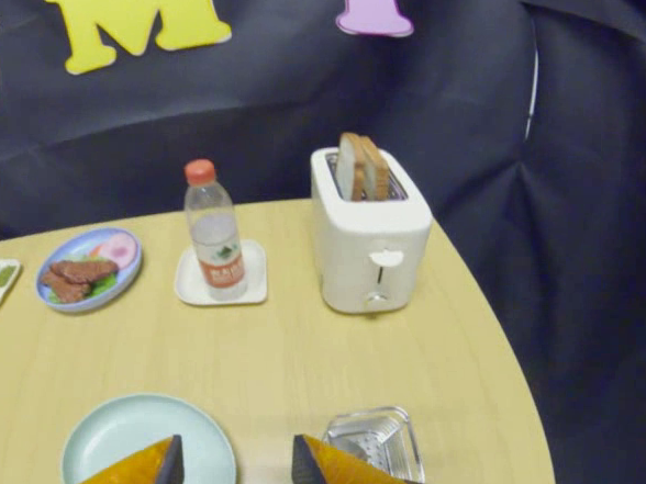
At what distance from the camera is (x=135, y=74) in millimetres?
543

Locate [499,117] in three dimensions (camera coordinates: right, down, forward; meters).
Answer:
(0.443, -0.354, 0.725)

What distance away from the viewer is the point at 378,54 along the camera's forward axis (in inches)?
24.38

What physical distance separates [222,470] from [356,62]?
0.783m

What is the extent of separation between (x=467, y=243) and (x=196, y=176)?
81.8 centimetres

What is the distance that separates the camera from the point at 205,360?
395mm

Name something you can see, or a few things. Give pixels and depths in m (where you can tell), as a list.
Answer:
- water bottle [214, 234]
- wooden table [276, 359]: 0.403 m
- small wire cutlery holder [372, 440]
- pale green plate [127, 438]: 0.284 m
- white toaster [369, 238]: 0.375 m

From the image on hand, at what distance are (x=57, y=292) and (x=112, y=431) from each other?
285mm

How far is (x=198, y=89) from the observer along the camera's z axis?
59.9 cm

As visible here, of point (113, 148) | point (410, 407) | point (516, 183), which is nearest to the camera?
point (410, 407)

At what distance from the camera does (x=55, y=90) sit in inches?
19.69

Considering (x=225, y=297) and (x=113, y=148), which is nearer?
(x=225, y=297)

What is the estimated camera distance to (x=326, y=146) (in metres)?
0.735

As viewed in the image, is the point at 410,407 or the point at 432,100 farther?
the point at 432,100

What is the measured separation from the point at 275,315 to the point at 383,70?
0.590 m

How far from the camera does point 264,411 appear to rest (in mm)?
341

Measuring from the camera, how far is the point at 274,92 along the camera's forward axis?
63.8 cm

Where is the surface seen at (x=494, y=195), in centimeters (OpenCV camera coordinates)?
(46.7, -15.5, 86.1)
